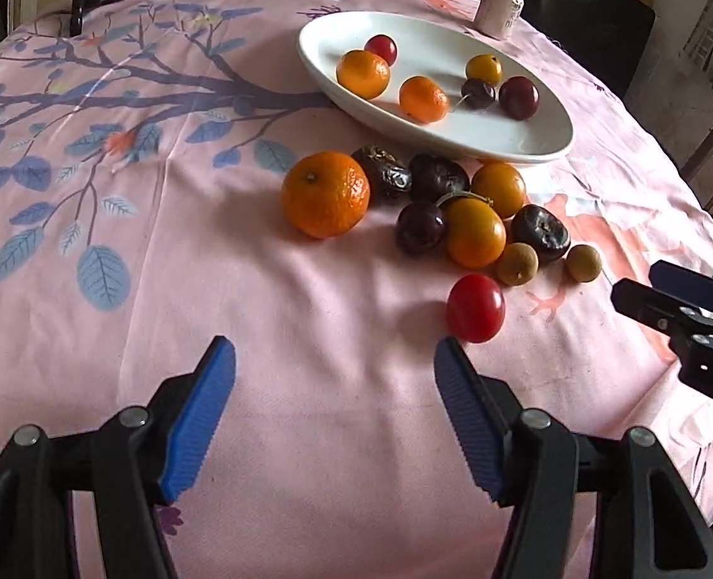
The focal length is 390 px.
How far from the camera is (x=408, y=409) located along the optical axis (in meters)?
0.162

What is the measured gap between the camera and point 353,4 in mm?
437

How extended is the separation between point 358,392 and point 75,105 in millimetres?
297

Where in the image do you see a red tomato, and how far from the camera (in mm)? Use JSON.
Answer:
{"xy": [475, 308], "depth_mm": 174}

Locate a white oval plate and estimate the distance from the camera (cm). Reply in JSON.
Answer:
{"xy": [516, 143], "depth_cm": 29.1}

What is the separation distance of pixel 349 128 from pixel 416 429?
203mm

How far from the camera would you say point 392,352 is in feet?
0.575

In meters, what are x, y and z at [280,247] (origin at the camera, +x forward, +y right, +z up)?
(0.193, -0.038, 0.021)

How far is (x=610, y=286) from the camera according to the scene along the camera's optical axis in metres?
0.232

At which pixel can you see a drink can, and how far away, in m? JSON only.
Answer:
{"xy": [501, 8], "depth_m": 0.436}

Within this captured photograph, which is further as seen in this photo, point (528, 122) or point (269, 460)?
point (528, 122)

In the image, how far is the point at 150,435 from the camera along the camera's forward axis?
7.1 centimetres

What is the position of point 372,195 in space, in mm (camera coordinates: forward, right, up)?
(211, 9, 52)

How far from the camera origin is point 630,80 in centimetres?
115.2

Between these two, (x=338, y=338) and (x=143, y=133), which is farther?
(x=143, y=133)

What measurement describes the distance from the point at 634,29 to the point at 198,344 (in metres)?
1.756

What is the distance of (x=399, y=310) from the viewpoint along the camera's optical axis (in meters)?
0.188

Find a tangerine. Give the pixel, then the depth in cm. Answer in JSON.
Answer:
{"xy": [326, 193], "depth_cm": 18.0}

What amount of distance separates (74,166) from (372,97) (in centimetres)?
21.6

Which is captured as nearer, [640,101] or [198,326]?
[198,326]

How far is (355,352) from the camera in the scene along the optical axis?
0.562 feet
